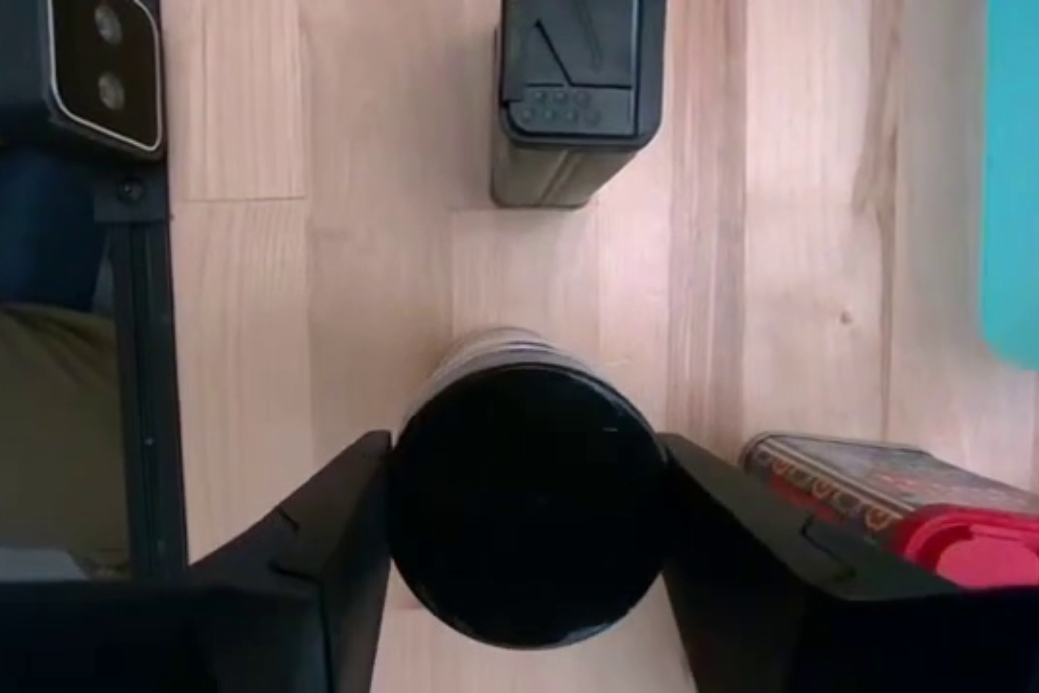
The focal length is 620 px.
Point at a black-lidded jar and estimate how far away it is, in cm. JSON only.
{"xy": [526, 505], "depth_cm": 9.0}
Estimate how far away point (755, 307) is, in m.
0.198
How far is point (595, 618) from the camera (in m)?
0.091
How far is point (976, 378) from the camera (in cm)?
19.8
